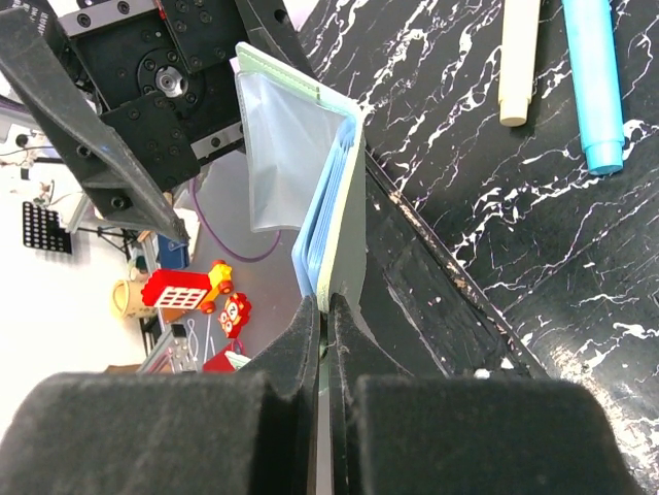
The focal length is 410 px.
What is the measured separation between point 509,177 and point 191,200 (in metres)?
0.67

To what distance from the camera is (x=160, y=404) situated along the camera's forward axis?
32 millimetres

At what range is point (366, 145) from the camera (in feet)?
1.82

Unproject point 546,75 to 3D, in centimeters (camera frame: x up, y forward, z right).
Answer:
(17.8, 40.5, 21.9)

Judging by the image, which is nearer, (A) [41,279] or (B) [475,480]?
(B) [475,480]

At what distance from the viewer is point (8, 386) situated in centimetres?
194.0

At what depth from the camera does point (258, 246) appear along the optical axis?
690 millimetres

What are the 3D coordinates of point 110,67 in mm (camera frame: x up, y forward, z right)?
(98, 212, -117)

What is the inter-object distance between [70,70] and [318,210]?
0.16 metres

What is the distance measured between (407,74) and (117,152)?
1.463 ft

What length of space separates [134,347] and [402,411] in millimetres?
2889

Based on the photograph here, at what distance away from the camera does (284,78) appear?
7.00 inches

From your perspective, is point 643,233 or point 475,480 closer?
point 475,480

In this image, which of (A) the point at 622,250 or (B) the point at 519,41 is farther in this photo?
(B) the point at 519,41

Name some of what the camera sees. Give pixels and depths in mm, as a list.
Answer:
- blue pen [592, 84]: 348 mm
- cream pen [517, 53]: 401 mm

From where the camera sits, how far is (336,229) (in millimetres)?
136

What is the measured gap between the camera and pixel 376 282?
0.51 meters

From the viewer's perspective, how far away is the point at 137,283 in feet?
8.69
